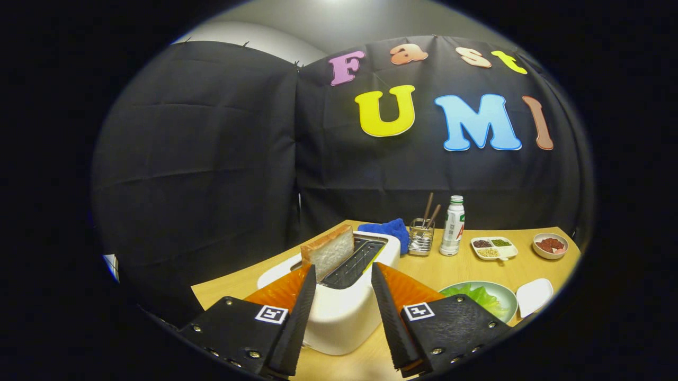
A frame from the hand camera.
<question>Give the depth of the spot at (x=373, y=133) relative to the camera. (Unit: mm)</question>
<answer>About 778 mm.</answer>
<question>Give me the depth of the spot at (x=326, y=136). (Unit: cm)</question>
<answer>About 92.5 cm.</answer>
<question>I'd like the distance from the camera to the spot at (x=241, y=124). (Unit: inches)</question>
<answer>About 29.9 in.</answer>
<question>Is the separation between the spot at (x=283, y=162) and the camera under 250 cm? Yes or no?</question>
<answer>Yes.</answer>
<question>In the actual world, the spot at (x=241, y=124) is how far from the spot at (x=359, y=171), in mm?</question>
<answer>About 721 mm.</answer>
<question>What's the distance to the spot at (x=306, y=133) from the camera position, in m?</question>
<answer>About 0.999 m.</answer>
